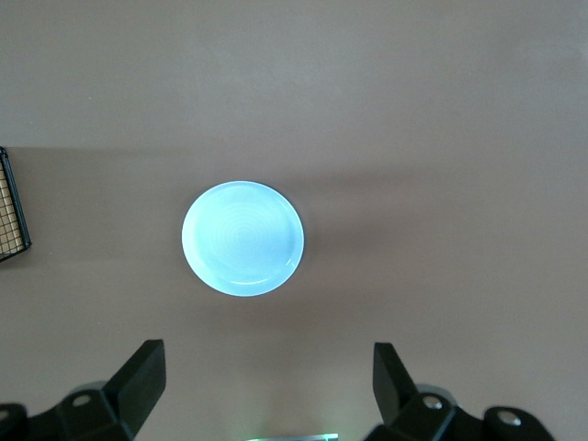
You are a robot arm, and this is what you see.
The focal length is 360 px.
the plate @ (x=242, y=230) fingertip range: 40 centimetres
